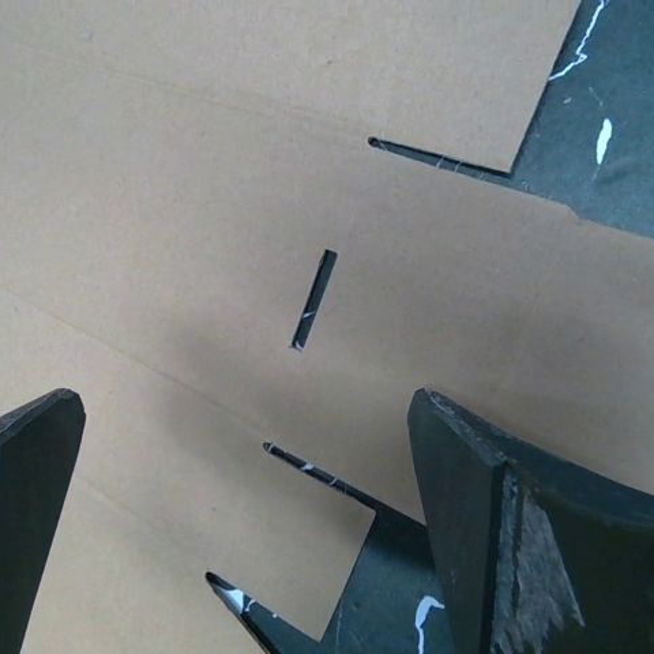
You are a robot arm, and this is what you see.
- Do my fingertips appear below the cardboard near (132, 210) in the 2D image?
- Yes
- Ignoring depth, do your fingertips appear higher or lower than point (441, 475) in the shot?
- Higher
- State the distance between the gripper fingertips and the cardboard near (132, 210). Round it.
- Roughly 9 cm
